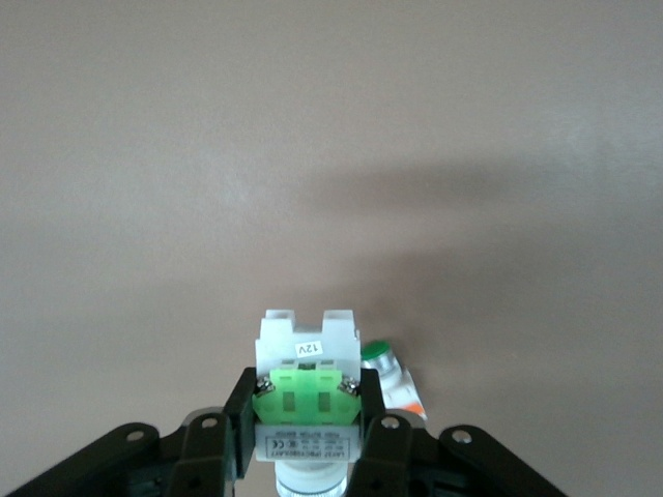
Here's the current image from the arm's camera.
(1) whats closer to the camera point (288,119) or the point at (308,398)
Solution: The point at (308,398)
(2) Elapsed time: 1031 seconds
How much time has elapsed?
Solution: 1031 seconds
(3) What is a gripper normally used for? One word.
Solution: Grasping
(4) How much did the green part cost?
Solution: I can't tell its price from the photo.
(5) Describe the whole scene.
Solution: A black gripper reaches in from the bottom of the view, around a white and bright green device with a printed label. Another small whitish item with a green round top is partly hidden behind it. The rest of the view is a plain, greyish-beige surface with soft shadows.
